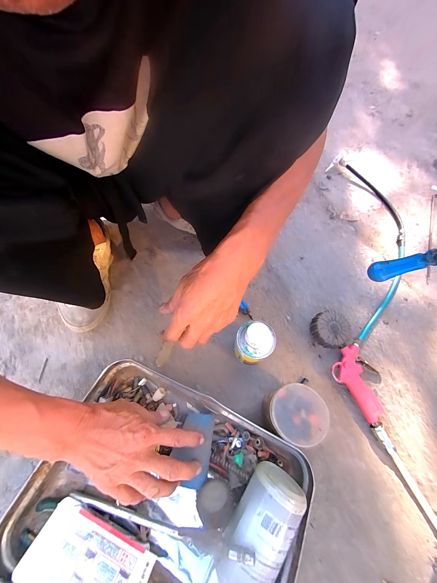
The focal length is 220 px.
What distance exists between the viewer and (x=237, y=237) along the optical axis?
0.876 feet

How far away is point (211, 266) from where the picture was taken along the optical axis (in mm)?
273

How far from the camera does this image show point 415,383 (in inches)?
16.34

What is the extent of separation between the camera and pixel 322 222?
57.7 centimetres

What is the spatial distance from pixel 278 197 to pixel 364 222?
0.42m

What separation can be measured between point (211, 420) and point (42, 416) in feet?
0.76

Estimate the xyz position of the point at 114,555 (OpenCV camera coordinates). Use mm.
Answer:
(-132, 334, 281)

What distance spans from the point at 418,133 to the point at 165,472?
45.08 inches

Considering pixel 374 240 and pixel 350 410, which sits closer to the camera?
pixel 350 410

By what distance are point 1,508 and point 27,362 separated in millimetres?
214

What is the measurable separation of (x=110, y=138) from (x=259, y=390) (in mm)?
438

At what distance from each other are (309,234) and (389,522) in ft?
1.79

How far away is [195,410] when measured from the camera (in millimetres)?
382

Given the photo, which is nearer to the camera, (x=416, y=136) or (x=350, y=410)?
(x=350, y=410)

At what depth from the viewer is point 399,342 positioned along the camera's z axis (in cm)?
44.5

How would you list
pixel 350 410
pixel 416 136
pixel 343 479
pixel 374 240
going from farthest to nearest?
pixel 416 136 → pixel 374 240 → pixel 350 410 → pixel 343 479

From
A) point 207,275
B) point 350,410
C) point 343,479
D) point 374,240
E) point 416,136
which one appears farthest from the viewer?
point 416,136

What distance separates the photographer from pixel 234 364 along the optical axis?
17.43 inches

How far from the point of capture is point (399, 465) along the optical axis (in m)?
0.36

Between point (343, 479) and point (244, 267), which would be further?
point (343, 479)

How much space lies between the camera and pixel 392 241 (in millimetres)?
549

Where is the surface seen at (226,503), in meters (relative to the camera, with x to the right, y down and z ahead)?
(0.010, 0.281, 0.293)

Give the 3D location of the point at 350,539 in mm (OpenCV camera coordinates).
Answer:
(196, 368, 328)
